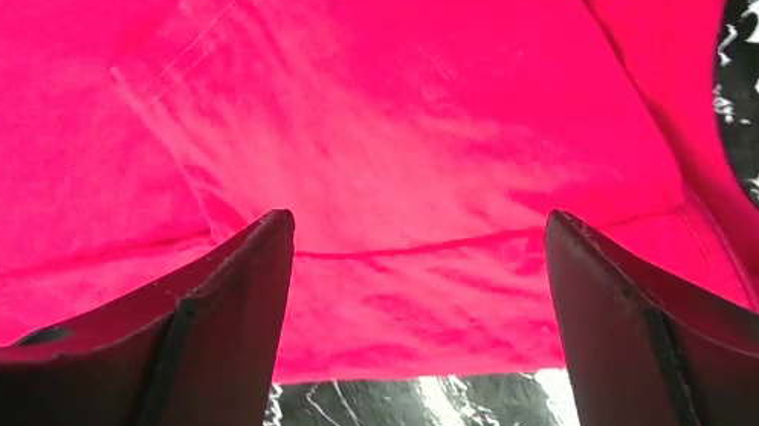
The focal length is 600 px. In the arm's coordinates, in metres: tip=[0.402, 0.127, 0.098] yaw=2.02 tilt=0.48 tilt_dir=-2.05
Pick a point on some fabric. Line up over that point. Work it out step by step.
Fabric: at (403, 9)
Where the gripper would land: (488, 97)
Offset right in the picture ≈ -0.032 m
Offset up in the picture ≈ 0.030 m
Picture right, in the arm's axes = (cos(yaw), sin(yaw)) = (cos(2.02), sin(2.02)) = (-0.434, 0.901)
Picture up, in the arm's axes = (-sin(yaw), cos(yaw)) = (-0.901, -0.434)
Move = offset right × picture right + offset up × picture up = -0.032 × (-0.434, 0.901) + 0.030 × (-0.901, -0.434) = (-0.013, -0.042) m
Goal = tip + move = (0.402, 0.127) + (-0.013, -0.042) = (0.389, 0.085) m
Length of the move = √((-0.013)² + (-0.042)²) = 0.044 m
Lined up already (within 0.02 m)? 0.044 ≥ 0.02, so no
